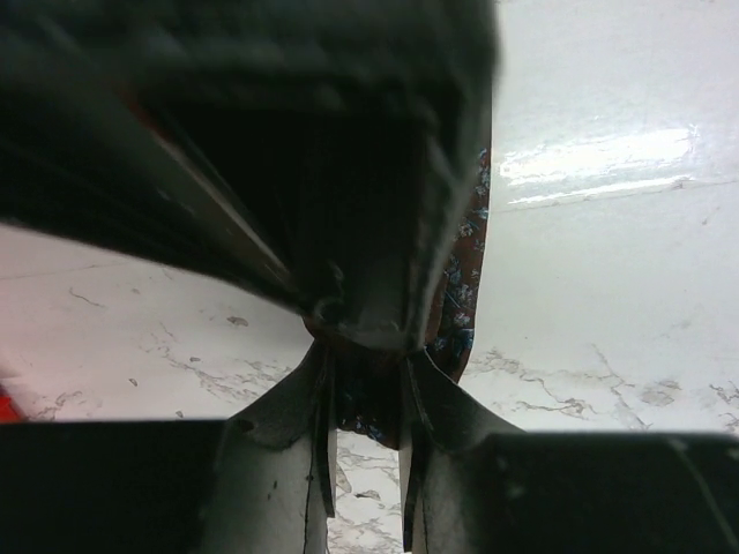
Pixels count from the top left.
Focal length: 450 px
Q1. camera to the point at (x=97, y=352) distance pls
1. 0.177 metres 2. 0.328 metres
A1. 1

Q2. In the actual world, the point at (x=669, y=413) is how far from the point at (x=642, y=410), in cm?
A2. 1.0 centimetres

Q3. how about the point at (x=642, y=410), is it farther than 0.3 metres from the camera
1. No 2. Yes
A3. 1

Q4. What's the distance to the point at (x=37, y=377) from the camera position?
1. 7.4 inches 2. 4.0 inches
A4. 1

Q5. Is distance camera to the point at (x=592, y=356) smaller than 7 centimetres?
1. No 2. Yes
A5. 1

